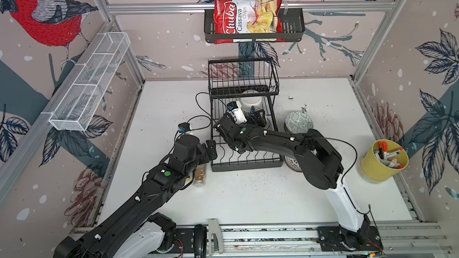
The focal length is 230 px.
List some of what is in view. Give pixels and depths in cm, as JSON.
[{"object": "red cassava chips bag", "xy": [231, 15], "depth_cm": 89.3}]
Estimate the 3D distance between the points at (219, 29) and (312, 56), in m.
0.533
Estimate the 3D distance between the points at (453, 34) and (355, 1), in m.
0.374
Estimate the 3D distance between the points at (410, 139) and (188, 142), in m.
0.858
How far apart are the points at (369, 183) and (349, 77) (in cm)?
60.5
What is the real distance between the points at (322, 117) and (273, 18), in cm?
51.5
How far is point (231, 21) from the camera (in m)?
0.897
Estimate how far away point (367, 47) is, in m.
1.120
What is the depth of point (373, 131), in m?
1.044
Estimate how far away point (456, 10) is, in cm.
68.3
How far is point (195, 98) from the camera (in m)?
0.758
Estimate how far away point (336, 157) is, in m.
0.575
